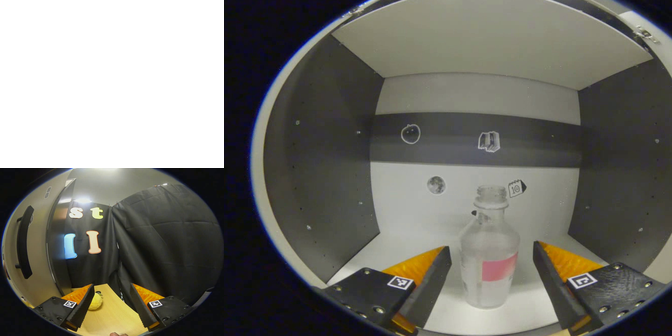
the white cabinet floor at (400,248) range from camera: 33.2 cm
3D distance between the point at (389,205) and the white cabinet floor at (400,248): 12.1 cm
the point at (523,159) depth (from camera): 31.4 cm
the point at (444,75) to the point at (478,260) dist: 39.1 cm
